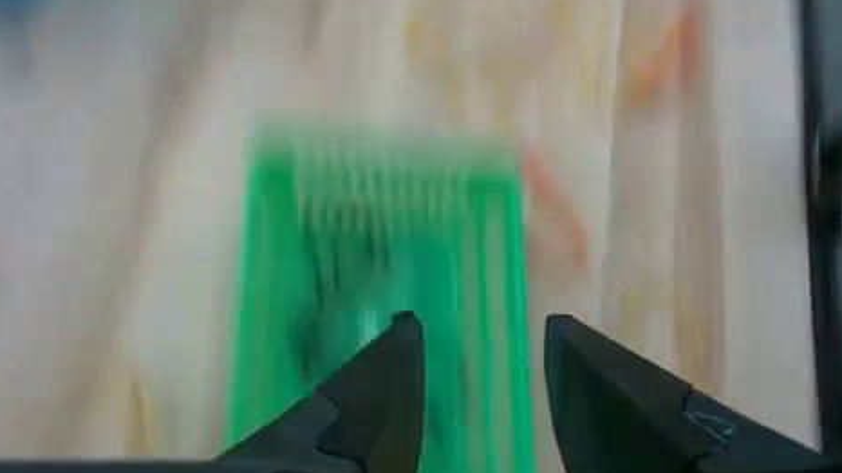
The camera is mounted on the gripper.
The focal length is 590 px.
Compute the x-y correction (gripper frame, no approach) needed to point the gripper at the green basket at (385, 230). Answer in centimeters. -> Left: 3.4 centimeters / down: 4.0 centimeters
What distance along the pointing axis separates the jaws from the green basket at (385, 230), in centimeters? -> 17.4 centimeters
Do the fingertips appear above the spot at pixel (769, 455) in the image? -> Yes
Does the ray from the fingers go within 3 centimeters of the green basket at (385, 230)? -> No
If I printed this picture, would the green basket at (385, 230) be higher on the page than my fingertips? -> Yes
